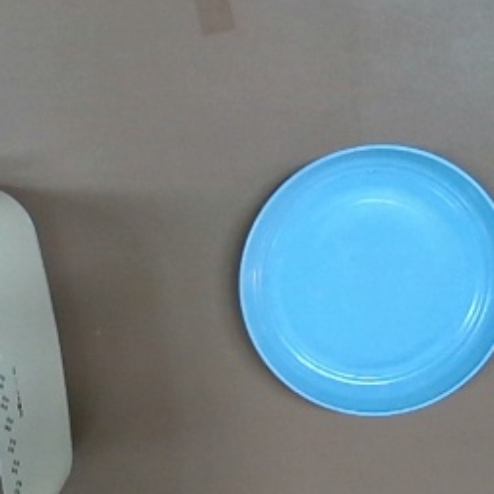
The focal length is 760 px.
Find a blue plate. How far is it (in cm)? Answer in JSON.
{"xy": [375, 266], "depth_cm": 55.8}
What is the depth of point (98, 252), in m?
0.567
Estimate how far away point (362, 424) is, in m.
0.589
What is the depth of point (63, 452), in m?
0.550
